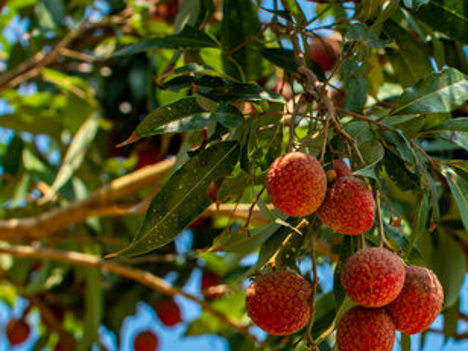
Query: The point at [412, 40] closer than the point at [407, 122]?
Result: no
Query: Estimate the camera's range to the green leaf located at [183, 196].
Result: about 66.2 centimeters
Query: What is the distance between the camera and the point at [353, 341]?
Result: about 63.0 centimeters
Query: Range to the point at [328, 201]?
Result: about 63.6 centimeters
